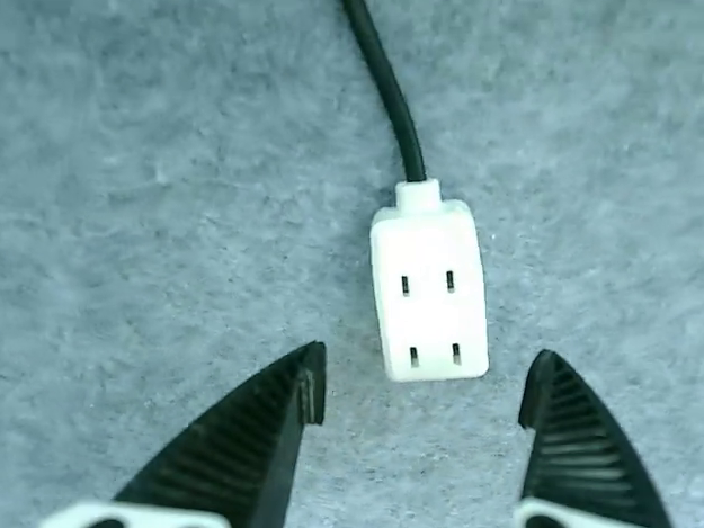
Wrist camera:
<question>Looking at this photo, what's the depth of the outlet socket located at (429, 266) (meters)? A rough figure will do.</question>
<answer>0.14</answer>
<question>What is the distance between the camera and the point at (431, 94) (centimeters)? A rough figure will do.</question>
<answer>14</answer>
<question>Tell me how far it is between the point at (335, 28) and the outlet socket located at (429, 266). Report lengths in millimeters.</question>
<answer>68</answer>
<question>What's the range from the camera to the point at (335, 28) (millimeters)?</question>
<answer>135</answer>
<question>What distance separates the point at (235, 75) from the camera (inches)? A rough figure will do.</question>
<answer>6</answer>
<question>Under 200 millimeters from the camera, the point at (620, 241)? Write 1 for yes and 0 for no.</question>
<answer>1</answer>
